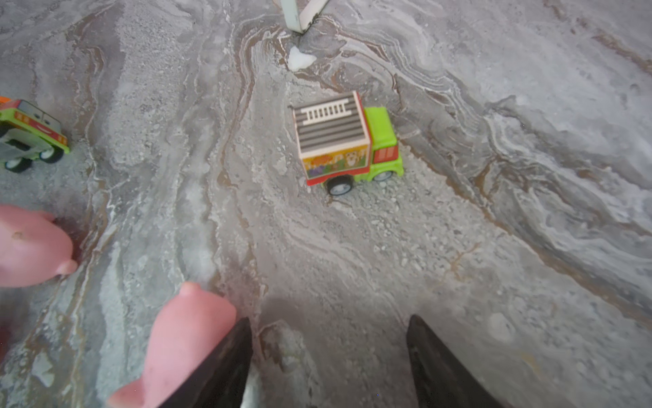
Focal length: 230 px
<question>If the image were spun half a turn in its own plane, would the leaning pig seen at (187, 339) lie to the right or left of the brown-green truck seen at (347, 141)?</question>
<answer>right</answer>
<question>Scanning the image from right to left, would you reach the leaning pig seen at (187, 339) before or after the gripper?</question>
<answer>after</answer>
